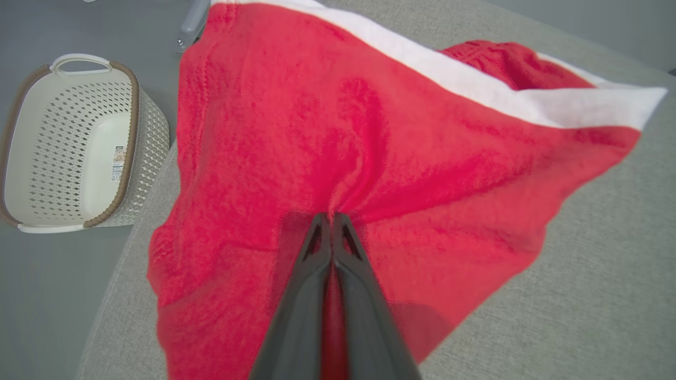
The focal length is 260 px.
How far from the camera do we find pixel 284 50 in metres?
0.12

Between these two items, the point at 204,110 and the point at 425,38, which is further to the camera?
the point at 425,38

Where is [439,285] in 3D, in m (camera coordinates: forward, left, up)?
(0.118, -0.047, -0.047)

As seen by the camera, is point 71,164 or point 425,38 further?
point 71,164

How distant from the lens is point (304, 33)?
0.381 feet

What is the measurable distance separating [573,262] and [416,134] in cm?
14.7

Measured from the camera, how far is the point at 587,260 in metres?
0.16

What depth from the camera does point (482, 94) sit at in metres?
0.12

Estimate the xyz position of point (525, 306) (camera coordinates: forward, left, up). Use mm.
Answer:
(157, -117, -77)

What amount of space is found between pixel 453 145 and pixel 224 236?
0.11 m

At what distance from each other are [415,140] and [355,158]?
28 millimetres

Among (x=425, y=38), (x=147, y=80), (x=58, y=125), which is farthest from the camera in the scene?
(x=147, y=80)

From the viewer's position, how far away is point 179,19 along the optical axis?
0.61 meters

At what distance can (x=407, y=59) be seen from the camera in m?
0.12

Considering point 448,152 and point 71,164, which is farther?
point 71,164

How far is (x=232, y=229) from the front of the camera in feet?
0.37

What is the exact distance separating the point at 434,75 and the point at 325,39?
0.05 meters

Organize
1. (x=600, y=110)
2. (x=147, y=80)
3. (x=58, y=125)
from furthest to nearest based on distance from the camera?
1. (x=147, y=80)
2. (x=58, y=125)
3. (x=600, y=110)

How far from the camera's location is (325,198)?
0.12m

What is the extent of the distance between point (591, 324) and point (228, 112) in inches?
9.59

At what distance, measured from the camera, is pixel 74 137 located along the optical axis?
493 millimetres

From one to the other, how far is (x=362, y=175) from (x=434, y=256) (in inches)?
1.93

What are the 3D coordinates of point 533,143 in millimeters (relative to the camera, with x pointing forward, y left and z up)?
(119, -92, 19)
